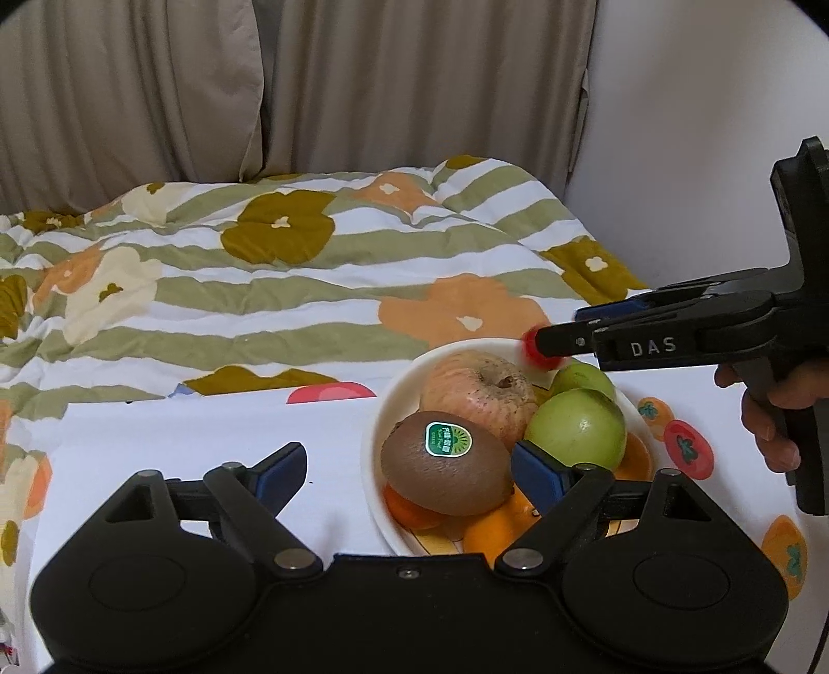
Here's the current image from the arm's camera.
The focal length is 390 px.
- If you edit the photo so the small red tomato at column 689, row 450 and the kiwi at column 441, row 462 trade places, would the small red tomato at column 689, row 450 then be on the left or right of the kiwi at column 441, row 462?
- left
- If the camera were focused on the kiwi at column 441, row 462, would switching to the small red tomato at column 689, row 450 mean focusing nearer?
- no
- Which way would a fan aimed from the small red tomato at column 689, row 450 at the kiwi at column 441, row 462 push the air, left or right as seen by the camera?
- left
